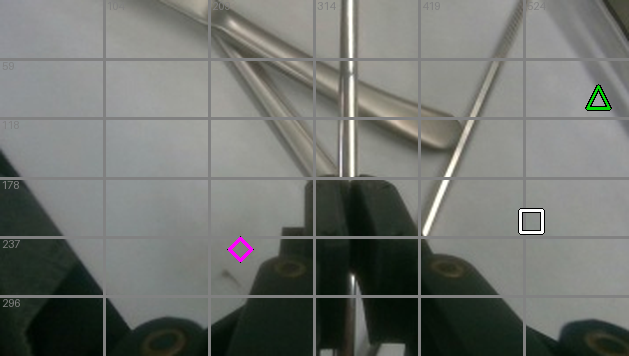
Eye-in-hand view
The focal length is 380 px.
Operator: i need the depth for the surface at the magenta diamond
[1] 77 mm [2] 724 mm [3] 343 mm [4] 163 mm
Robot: 4
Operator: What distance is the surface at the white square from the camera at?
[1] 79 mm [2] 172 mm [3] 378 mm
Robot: 2
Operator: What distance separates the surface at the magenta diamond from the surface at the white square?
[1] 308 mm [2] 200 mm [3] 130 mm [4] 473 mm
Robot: 3
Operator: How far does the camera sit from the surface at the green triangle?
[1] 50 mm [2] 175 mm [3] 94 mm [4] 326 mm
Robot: 2
